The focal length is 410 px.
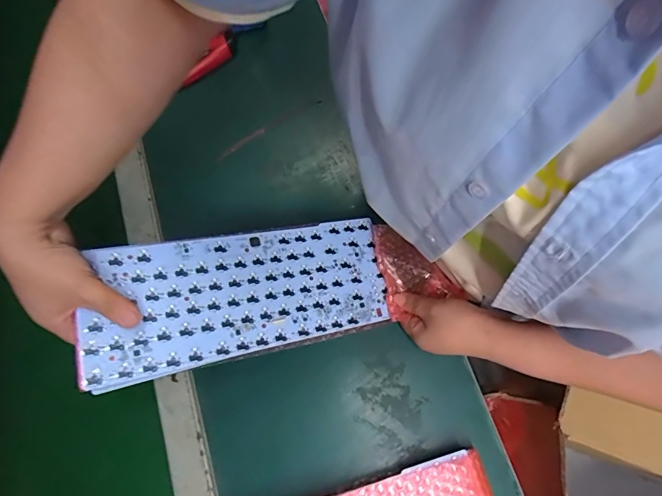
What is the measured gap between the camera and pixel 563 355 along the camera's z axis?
1.143ft

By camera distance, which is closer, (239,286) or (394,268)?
(239,286)

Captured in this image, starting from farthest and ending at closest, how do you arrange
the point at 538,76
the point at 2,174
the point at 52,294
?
the point at 52,294 → the point at 2,174 → the point at 538,76

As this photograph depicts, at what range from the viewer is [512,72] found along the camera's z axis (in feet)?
0.566

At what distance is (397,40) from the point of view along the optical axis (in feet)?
0.682

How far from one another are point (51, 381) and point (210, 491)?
1.750 ft

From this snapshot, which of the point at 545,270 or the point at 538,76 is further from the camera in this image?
the point at 545,270

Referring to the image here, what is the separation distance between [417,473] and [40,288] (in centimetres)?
37.8

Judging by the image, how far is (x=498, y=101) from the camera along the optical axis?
0.183 meters

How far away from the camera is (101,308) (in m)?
0.340

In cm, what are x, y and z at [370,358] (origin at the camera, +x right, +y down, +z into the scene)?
(4.6, 12.9, 48.2)

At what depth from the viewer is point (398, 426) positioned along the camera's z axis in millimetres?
449

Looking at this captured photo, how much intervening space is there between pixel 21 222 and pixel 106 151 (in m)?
0.079

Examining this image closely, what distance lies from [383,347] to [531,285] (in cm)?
25.2

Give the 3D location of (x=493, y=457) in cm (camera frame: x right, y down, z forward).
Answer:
(17.2, 22.2, 43.9)

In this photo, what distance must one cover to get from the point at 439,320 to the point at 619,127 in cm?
27.4

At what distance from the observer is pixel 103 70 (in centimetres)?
28.5

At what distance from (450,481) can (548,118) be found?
365mm

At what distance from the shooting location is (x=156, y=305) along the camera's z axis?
1.244ft

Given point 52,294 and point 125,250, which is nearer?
point 52,294

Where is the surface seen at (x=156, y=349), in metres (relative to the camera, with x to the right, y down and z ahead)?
(-0.155, 0.090, 0.366)

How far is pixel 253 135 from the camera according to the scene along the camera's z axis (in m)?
0.570

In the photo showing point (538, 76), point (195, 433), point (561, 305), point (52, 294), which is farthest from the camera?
point (195, 433)
